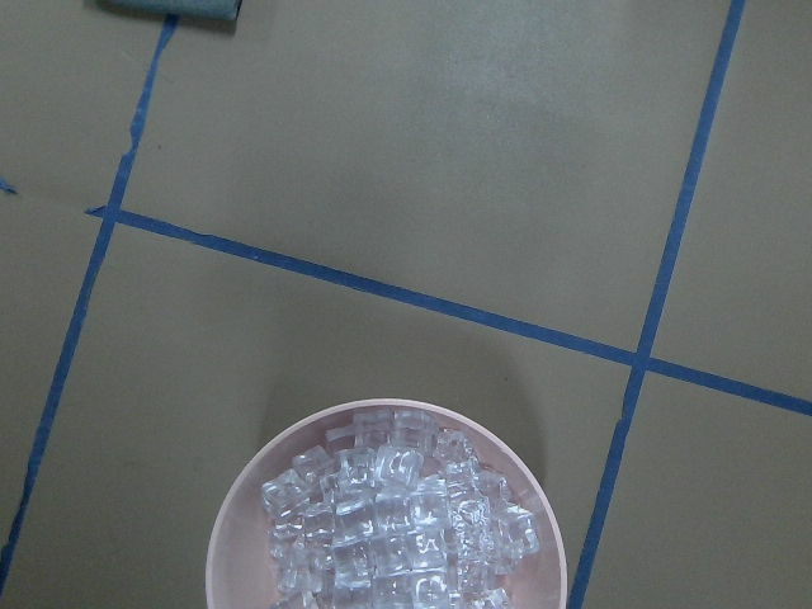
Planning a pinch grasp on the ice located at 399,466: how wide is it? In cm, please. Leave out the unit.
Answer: 2.7
